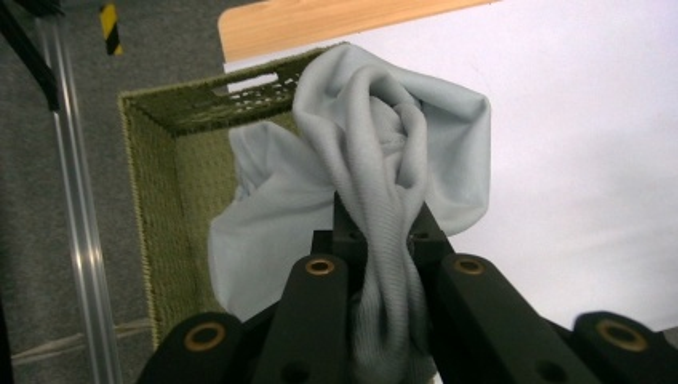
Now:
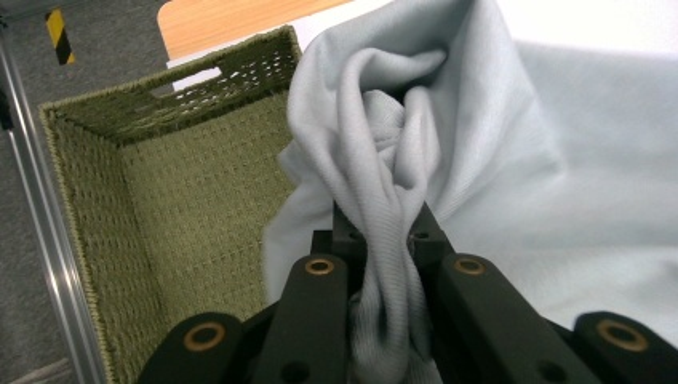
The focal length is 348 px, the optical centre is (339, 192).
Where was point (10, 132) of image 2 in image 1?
[55, 113]
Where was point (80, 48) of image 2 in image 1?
[128, 42]
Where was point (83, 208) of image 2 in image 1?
[145, 189]
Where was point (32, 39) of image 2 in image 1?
[86, 29]
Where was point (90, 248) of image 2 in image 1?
[148, 225]
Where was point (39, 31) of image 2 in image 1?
[92, 22]
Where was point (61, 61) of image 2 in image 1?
[109, 52]
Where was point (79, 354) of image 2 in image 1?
[93, 331]
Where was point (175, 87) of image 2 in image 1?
[230, 87]
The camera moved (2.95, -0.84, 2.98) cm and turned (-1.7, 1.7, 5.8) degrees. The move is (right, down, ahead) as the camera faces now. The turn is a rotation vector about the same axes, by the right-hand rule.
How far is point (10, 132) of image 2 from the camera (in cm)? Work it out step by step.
In image 1: (55, 113)
Lens distortion: small
With the camera's turn undone = (55, 113) rotated by (1.7, -1.7, -5.8) degrees = (28, 131)
Disparity in x = 28 − 10 = 18 px
Pixels from centre = 28 − 339 = -311 px
Depth = (focal length × move right − pixels from centre × move ahead) ÷ disparity = (348 × 2.95 − (-311) × 2.98) ÷ 18 = (1026.6 − (-926.78)) ÷ 18 = 1953.38 ÷ 18 = 108.5 cm
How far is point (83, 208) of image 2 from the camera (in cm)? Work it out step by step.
In image 1: (145, 189)
Lens distortion: small
With the camera's turn undone = (145, 189) rotated by (1.7, -1.7, -5.8) degrees = (131, 199)
Disparity in x = 131 − 83 = 48 px
Pixels from centre = 131 − 339 = -208 px
Depth = (focal length × move right − pixels from centre × move ahead) ÷ disparity = (348 × 2.95 − (-208) × 2.98) ÷ 48 = (1026.6 − (-619.84)) ÷ 48 = 1646.44 ÷ 48 = 34.3 cm
